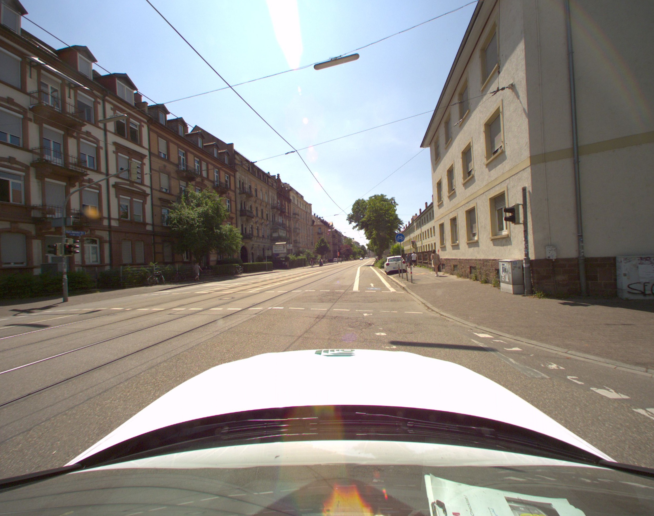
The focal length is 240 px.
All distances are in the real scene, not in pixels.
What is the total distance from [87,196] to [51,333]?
18113 millimetres

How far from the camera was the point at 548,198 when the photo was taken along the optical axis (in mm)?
7095

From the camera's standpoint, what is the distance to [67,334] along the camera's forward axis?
6.17 m

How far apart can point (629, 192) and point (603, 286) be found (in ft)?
8.10

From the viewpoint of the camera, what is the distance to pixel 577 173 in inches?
265

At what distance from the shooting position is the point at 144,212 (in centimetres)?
2300

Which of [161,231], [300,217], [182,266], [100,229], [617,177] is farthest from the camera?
[300,217]

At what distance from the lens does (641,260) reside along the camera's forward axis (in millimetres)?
5979

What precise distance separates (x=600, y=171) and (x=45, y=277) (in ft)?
81.9

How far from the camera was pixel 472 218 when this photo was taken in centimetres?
1222

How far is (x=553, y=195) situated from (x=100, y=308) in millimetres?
16883

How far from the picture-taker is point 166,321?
704cm

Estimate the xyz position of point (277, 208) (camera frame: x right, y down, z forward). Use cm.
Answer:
(-1144, -1014, 5218)

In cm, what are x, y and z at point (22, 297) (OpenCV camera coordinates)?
(-1678, 222, 1329)

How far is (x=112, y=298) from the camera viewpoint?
13980mm

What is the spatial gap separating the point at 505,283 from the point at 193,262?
25.4 metres

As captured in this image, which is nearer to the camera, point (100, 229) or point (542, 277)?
point (542, 277)

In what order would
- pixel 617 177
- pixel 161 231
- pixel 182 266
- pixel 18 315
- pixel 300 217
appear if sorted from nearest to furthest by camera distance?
pixel 617 177 < pixel 18 315 < pixel 182 266 < pixel 161 231 < pixel 300 217

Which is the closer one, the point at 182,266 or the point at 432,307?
the point at 432,307

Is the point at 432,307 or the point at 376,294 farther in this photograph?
the point at 376,294

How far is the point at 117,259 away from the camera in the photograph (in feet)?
67.1

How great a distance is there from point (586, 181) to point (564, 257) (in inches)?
84.0

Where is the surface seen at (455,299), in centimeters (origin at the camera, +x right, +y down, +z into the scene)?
(413, 141, 815)
